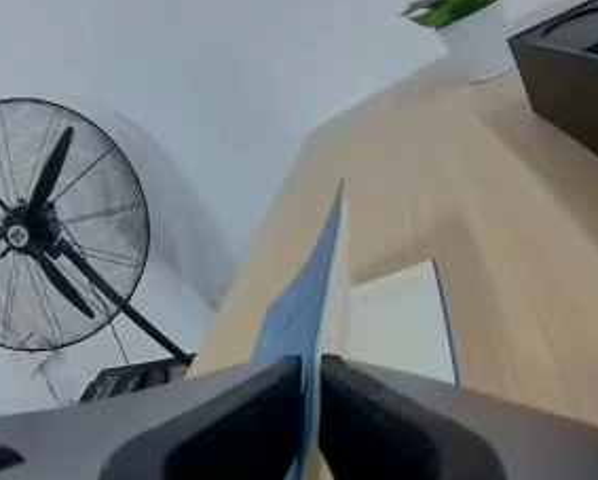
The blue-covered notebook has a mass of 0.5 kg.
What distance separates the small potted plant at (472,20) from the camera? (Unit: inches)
12.5 in
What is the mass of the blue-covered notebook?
The blue-covered notebook has a mass of 0.5 kg.
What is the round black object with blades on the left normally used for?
Moving air to cool a room
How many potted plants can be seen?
There is one potted plant.
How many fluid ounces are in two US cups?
16 fluid ounces
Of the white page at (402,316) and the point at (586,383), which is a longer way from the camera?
The white page at (402,316)
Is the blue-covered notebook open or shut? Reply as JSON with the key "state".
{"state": "open"}
